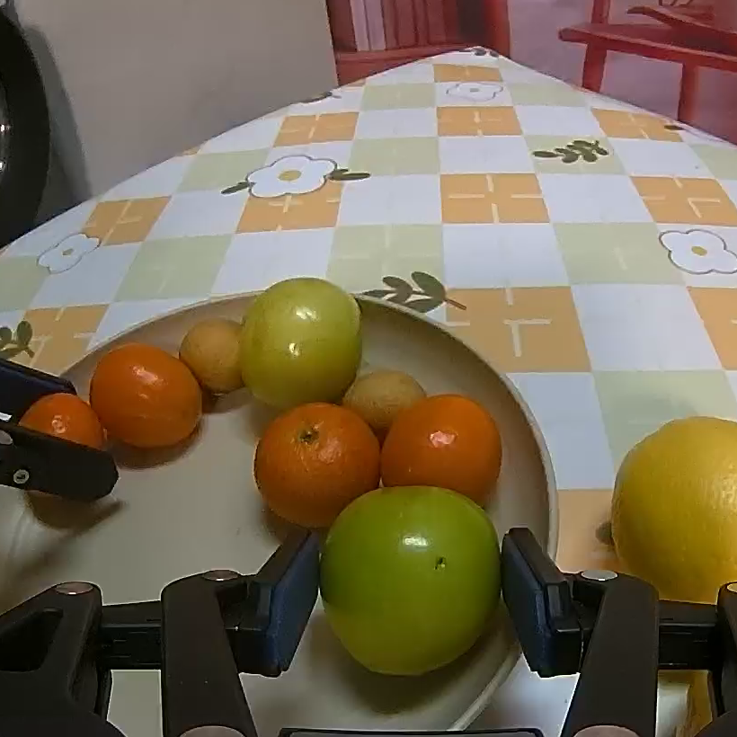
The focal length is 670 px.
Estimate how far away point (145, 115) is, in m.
1.129
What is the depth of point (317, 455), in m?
0.189
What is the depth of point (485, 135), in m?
0.414
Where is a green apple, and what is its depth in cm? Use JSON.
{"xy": [408, 557], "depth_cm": 13.1}
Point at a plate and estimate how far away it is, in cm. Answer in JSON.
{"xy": [183, 509], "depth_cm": 21.7}
